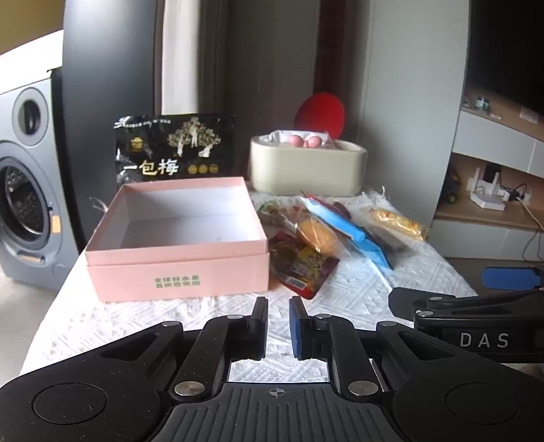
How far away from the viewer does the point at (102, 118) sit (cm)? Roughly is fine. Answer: 66
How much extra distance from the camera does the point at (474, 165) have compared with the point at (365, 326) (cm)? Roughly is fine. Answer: 113
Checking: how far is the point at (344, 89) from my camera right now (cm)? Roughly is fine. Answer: 119
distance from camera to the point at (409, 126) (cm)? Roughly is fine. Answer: 106
